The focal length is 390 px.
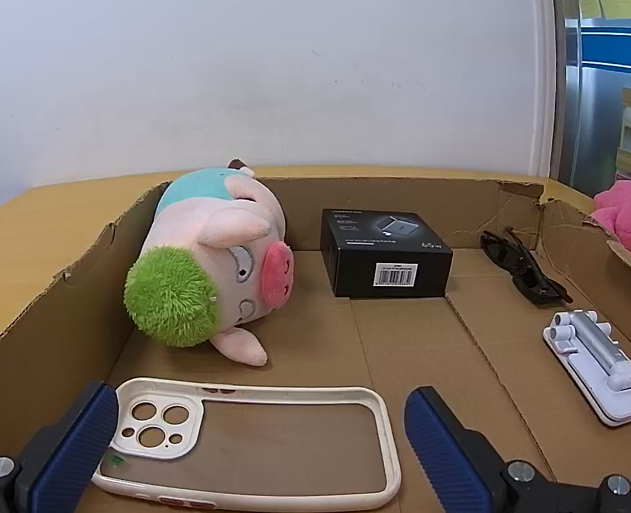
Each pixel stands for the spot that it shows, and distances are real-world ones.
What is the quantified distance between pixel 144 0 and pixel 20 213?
1.712 ft

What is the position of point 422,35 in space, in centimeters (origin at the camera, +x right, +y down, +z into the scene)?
(26.0, -50.3, 77.3)

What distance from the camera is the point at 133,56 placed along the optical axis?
702 millimetres

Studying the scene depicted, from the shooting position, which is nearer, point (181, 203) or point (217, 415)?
point (217, 415)

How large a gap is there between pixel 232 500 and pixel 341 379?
105 millimetres

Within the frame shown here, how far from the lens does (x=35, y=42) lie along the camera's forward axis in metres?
0.631

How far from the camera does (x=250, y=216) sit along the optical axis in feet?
0.706

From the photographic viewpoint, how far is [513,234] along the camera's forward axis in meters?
0.424

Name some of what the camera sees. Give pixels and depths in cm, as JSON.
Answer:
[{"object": "phone case", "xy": [258, 444], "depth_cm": 18.3}, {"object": "black box", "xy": [386, 253], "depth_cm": 31.1}, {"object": "plush pig", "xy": [208, 269], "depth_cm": 21.5}]

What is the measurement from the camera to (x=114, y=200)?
61.2cm

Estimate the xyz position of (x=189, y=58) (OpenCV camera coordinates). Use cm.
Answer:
(-25.5, -42.8, 72.8)

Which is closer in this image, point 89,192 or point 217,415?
point 217,415

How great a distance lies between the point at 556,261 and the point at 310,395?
33.7cm

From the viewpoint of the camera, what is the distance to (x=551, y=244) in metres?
0.397

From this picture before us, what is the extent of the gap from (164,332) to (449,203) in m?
0.331

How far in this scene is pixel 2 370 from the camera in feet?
0.377

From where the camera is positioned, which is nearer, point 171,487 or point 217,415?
point 171,487

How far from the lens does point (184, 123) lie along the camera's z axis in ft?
2.572
